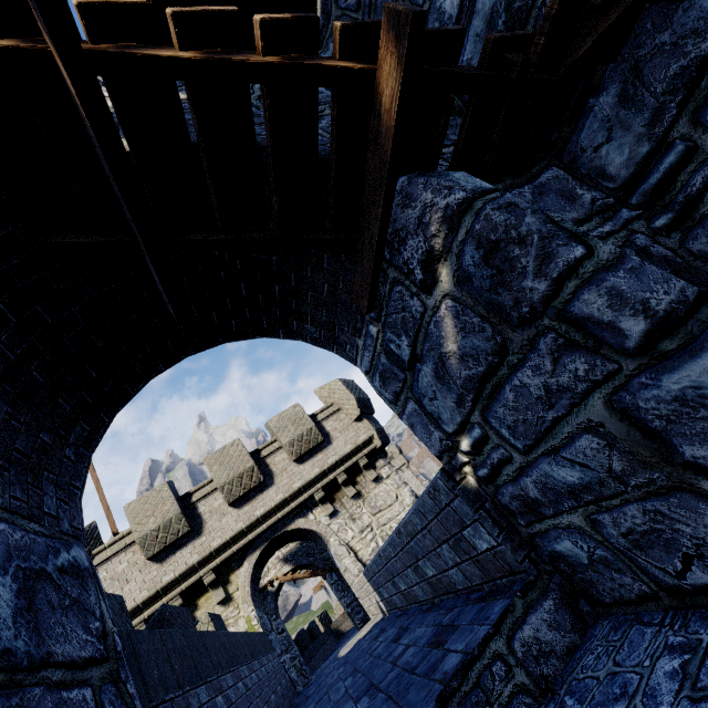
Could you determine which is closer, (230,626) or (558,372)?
(558,372)

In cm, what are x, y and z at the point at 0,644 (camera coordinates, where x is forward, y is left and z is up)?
(152, 152, -125)

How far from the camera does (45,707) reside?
1.57 meters

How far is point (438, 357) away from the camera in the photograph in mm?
2748

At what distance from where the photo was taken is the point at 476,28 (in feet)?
9.70

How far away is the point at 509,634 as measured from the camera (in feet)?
8.31

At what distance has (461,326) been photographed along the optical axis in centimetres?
240

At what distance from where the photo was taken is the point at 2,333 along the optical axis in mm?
2246

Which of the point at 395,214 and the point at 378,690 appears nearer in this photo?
the point at 395,214

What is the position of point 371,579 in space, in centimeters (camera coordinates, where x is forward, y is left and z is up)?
(802, -39, -510)

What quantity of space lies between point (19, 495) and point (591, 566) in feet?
12.5

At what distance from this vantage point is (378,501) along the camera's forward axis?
12.7 metres

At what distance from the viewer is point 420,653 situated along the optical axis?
11.3 feet

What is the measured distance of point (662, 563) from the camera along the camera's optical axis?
2.00 meters

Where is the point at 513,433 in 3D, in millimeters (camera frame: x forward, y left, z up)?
(2467, -1114, -551)

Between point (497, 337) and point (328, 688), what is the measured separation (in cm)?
763

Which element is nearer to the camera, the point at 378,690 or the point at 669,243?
the point at 669,243

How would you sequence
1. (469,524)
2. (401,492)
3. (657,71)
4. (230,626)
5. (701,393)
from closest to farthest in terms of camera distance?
(701,393), (657,71), (469,524), (230,626), (401,492)

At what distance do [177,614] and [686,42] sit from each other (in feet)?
30.0

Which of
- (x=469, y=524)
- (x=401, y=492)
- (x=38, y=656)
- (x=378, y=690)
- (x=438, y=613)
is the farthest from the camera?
(x=401, y=492)

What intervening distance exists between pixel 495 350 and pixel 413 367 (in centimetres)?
93

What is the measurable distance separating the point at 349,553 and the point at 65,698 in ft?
35.8

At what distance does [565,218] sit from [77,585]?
410 cm
